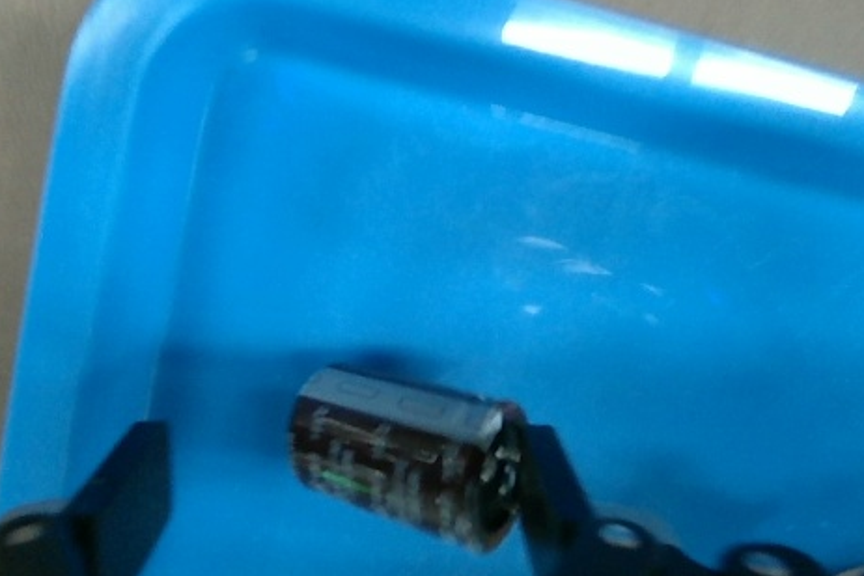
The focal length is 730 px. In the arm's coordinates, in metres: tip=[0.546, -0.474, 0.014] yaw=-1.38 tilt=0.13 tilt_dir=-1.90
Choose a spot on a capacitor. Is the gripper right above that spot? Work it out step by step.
Capacitor: at (405, 459)
Spot straight below the gripper: (343, 475)
Error right in the image ≈ 0.011 m
Error up in the image ≈ 0.016 m
Image right, in the arm's axes = (cos(yaw), sin(yaw)) = (cos(-1.38), sin(-1.38)) = (0.190, -0.982)
Image up, in the arm's axes = (-sin(yaw), cos(yaw)) = (0.982, 0.190)
Move = error right × image right + error up × image up = 0.011 × (0.190, -0.982) + 0.016 × (0.982, 0.190) = (0.018, -0.008) m
Target = tip + move = (0.546, -0.474) + (0.018, -0.008) = (0.564, -0.482) m
Distance to move = √(0.018² + (-0.008)²) = 0.01970 m
Lined up (within 0.02 m)? 0.01970 < 0.02, so yes
